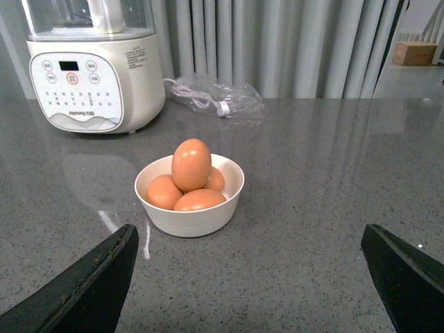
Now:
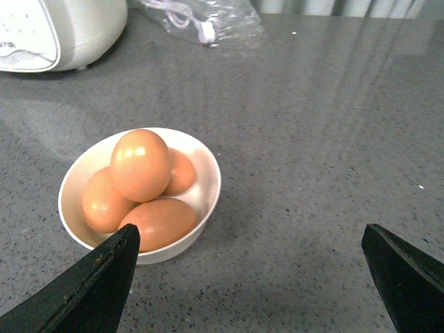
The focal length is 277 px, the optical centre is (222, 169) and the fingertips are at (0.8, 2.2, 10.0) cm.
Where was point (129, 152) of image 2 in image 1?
[185, 154]
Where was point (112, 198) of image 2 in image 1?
[169, 189]
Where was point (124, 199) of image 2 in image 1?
[177, 189]
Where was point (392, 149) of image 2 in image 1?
[371, 172]
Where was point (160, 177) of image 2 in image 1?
[204, 171]
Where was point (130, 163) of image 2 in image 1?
[185, 160]
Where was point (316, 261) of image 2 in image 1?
[318, 235]
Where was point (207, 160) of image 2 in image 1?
[233, 168]
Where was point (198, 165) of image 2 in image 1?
[226, 174]
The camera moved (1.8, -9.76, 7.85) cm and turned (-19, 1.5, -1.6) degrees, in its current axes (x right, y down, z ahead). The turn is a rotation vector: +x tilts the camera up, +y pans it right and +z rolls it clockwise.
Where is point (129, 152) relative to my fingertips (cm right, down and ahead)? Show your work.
In image 1: (185, 154)
Lens distortion: small
With the camera's turn undone = (185, 154) rotated by (19, -1.5, 1.6) degrees = (176, 55)
Shift in y = 55 - 152 = -97 px
Pixels from centre = 55 - 169 = -114 px
Depth = (focal length * move down - pixels from centre * move ahead) / shift = (277 * (-9.76) - (-114) * 7.85) / (-97) = (-2703.52 - (-894.9)) / (-97) = -1808.62 / (-97) = 18.6 cm
Right of the camera = (x - centre x) * depth / focal length = (129 - 222) * 18.6 / 277 = -6.2 cm
Down from the camera = (y - centre y) * depth / focal length = (152 - 169) * 18.6 / 277 = -1.1 cm
Offset = (right, down, depth) - fingertips = (-6.2, -1.1, 18.6) - (0.8, 2.2, 10.0) = (-7.0, -3.3, 8.6) cm
Would closing now pinch that exact spot? no
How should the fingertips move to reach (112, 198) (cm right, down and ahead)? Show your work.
In image 1: (169, 189)
Lens distortion: small
With the camera's turn undone = (169, 189) rotated by (19, -1.5, 1.6) degrees = (160, 94)
Shift in y = 94 - 198 = -104 px
Pixels from centre = 94 - 169 = -75 px
Depth = (focal length * move down - pixels from centre * move ahead) / shift = (277 * (-9.76) - (-75) * 7.85) / (-104) = (-2703.52 - (-588.75)) / (-104) = -2114.77 / (-104) = 20.3 cm
Right of the camera = (x - centre x) * depth / focal length = (112 - 222) * 20.3 / 277 = -8.1 cm
Down from the camera = (y - centre y) * depth / focal length = (198 - 169) * 20.3 / 277 = 2.1 cm
Offset = (right, down, depth) - fingertips = (-8.1, 2.1, 20.3) - (0.8, 2.2, 10.0) = (-8.9, -0.1, 10.3) cm
Would closing now pinch that exact spot? no
